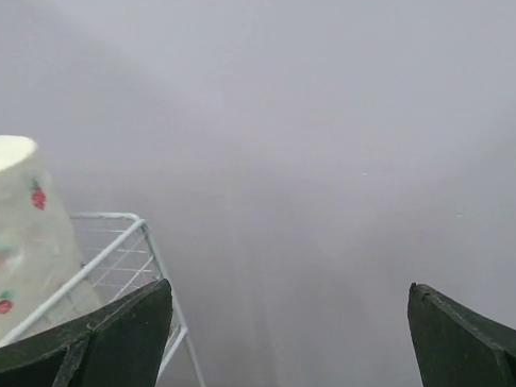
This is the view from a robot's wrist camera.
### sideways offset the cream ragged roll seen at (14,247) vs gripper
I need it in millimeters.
105 mm to the left, more or less.

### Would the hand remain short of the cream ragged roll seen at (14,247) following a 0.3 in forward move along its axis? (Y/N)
Y

